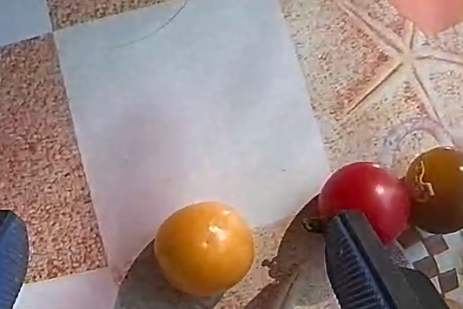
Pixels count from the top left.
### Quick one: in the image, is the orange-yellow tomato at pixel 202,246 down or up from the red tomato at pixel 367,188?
down

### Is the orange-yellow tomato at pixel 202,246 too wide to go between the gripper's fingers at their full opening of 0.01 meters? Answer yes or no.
yes

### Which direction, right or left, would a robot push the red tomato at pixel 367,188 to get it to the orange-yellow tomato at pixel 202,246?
left

